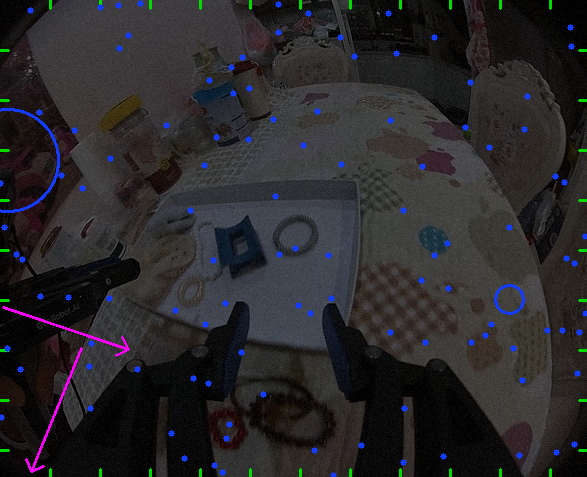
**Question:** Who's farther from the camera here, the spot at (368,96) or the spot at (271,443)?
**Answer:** The spot at (368,96)

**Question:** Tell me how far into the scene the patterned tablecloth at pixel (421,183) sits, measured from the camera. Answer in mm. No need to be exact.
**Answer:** Approx. 280 mm

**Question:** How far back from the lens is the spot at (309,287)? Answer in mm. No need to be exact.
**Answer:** Approx. 234 mm

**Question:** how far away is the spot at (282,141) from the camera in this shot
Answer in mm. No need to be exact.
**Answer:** Approx. 455 mm

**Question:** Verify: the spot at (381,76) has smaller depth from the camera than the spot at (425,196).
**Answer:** Nope

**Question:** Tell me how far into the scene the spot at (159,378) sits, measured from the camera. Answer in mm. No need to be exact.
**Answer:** Approx. 65 mm

